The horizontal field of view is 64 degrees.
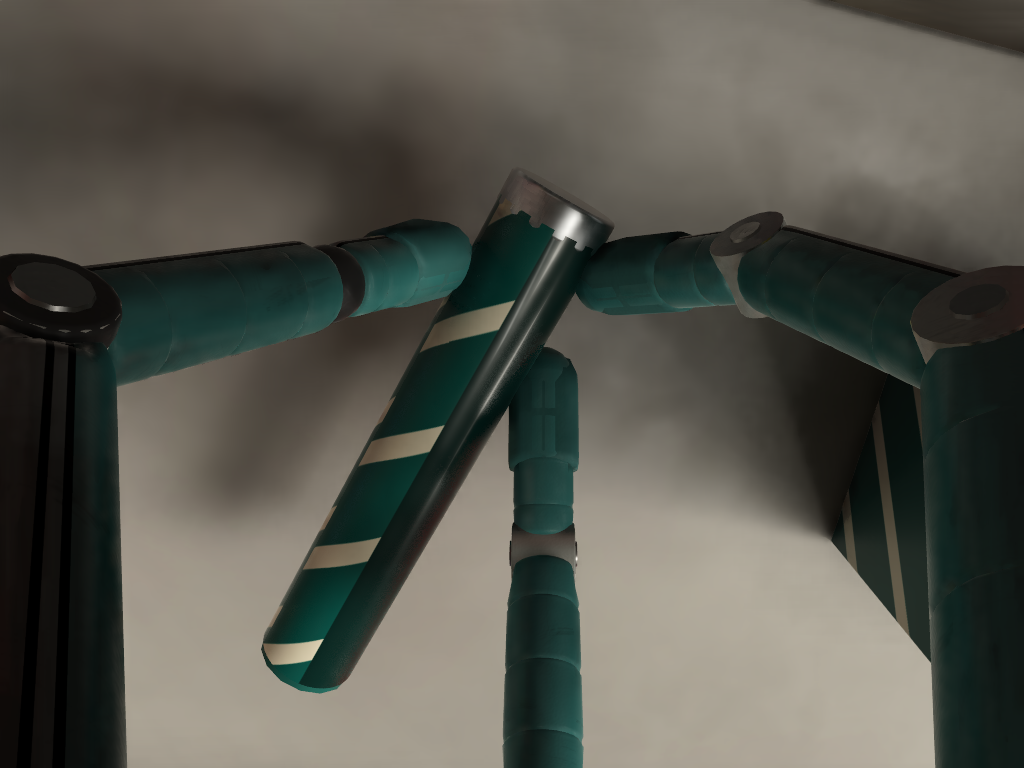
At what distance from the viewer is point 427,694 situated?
275 millimetres

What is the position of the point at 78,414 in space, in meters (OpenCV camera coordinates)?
(-0.040, 0.003, 0.076)

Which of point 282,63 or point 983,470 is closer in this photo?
point 983,470

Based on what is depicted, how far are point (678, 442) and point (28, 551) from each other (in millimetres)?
205

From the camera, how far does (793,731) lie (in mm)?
290

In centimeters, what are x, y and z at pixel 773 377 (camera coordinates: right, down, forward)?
(7.7, -0.2, 24.3)

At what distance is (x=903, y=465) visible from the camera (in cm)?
23.0

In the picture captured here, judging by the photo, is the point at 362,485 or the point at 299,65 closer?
the point at 362,485

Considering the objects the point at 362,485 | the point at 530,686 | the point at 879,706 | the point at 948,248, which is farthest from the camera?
the point at 879,706

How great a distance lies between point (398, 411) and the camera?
0.572 feet

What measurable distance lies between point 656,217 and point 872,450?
97 millimetres

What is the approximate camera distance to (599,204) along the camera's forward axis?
0.729 ft

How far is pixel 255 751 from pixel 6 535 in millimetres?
248

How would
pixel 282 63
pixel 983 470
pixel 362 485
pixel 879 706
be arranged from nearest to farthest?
pixel 983 470 → pixel 362 485 → pixel 282 63 → pixel 879 706

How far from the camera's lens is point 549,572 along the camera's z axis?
16.1cm

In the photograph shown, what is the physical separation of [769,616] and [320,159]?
0.656 ft

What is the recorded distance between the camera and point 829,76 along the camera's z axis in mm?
215

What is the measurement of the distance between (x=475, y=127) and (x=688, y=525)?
0.136 m

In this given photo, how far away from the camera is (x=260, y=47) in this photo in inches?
8.01

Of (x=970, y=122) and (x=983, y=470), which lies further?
(x=970, y=122)

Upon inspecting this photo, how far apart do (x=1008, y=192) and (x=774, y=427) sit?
0.298ft

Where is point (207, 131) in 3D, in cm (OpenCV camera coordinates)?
(-7.7, -6.4, 20.9)

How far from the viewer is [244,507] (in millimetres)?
246
